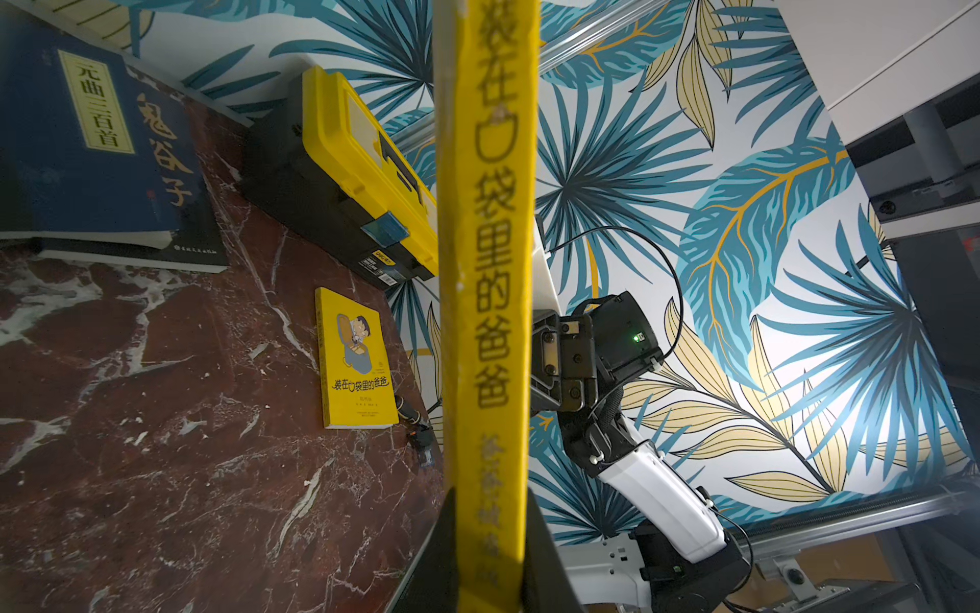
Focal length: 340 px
Question: Suppose the picture is mirrored top-to-bottom. Is the blue book seen at column 100, row 171 then to the right or left of the bright yellow book seen at column 355, row 375?
Answer: left

Question: Would it be a mistake to describe the blue book seen at column 100, row 171 as being to the right of the bright yellow book seen at column 355, row 375 in this photo?
Answer: yes

Question: If a sonar at the camera pinged, whose echo would come back first, the bright yellow book seen at column 355, row 375 or the blue book seen at column 100, row 171?
Answer: the blue book

Question: If a flash went off at the camera, which object would its light reach first, the blue book seen at column 100, row 171 or the bright yellow book seen at column 355, row 375?
Answer: the blue book

